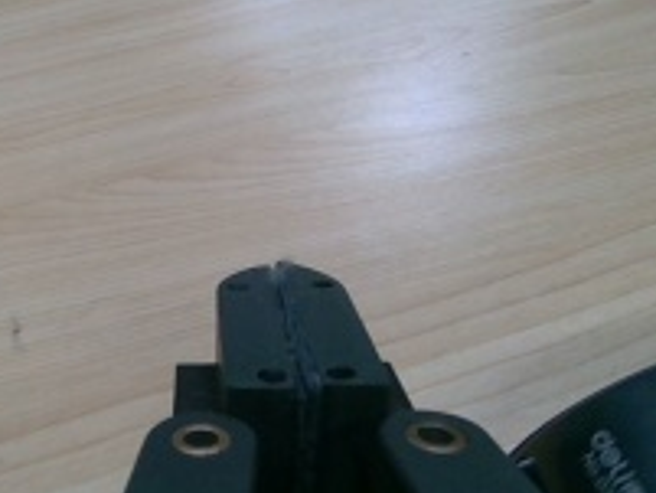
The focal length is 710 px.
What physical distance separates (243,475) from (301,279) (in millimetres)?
52

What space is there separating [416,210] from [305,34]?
13.9 centimetres

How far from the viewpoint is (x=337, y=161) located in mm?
308

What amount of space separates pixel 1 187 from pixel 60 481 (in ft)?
0.464

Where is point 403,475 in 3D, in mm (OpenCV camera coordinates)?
(7, 22, 69)

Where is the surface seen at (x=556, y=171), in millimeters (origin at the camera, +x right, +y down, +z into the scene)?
(91, -30, 310)

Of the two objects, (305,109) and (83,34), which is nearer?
(305,109)

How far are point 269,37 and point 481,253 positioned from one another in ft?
0.567

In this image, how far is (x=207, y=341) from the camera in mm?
237

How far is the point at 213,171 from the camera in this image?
0.981 ft

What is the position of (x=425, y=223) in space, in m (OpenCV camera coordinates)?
(0.036, -0.008, 0.284)

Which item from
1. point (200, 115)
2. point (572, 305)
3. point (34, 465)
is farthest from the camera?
point (200, 115)

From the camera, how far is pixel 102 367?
0.743 ft

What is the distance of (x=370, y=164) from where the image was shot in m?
0.307

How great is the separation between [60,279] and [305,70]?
16.7 cm

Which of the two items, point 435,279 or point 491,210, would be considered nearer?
point 435,279

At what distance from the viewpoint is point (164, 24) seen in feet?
1.247

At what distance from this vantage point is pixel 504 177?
30.5 cm

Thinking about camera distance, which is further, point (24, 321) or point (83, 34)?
point (83, 34)

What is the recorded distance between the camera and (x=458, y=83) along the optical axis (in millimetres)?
352

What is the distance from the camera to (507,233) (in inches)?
11.15

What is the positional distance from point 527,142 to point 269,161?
0.110 meters

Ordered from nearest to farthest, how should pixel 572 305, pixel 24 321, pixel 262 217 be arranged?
pixel 24 321 < pixel 572 305 < pixel 262 217
